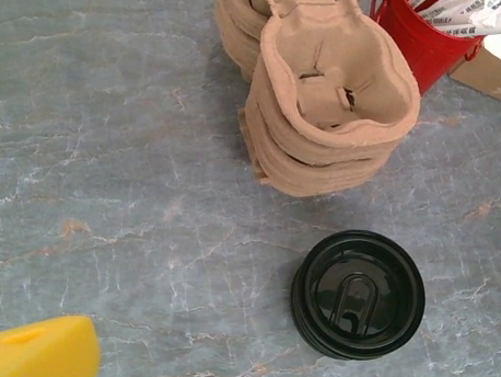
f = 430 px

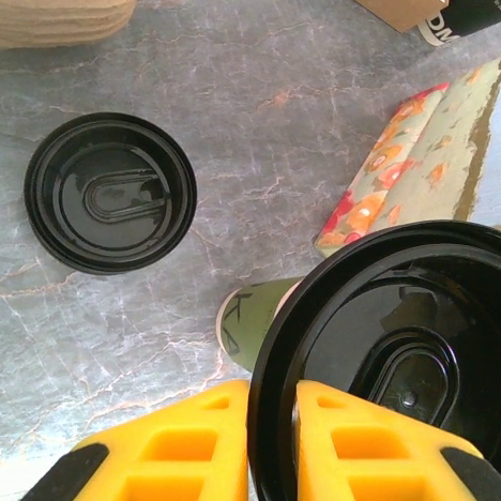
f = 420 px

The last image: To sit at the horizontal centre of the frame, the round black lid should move right.
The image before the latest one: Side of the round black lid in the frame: right.
